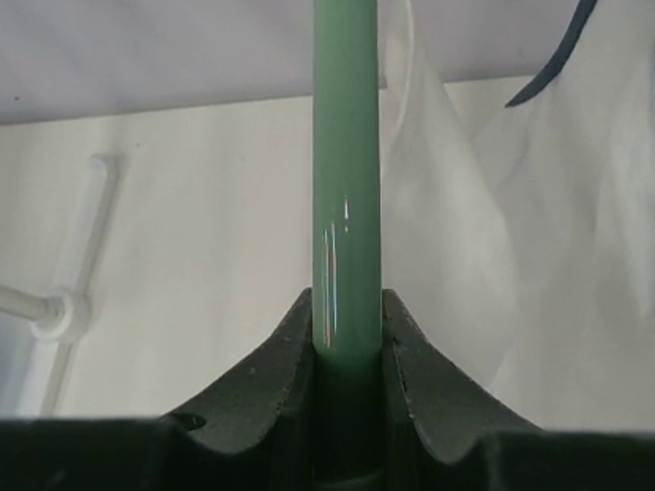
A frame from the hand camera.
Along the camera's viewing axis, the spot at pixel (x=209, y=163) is 0.71 meters out.
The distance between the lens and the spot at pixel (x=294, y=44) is 0.63 meters.
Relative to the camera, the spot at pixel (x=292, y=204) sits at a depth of 0.66 meters.
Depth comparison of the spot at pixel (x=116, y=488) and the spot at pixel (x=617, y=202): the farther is the spot at pixel (x=617, y=202).
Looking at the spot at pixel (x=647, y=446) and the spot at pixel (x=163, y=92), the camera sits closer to the spot at pixel (x=647, y=446).
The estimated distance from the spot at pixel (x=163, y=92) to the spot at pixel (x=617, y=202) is 0.61 meters.
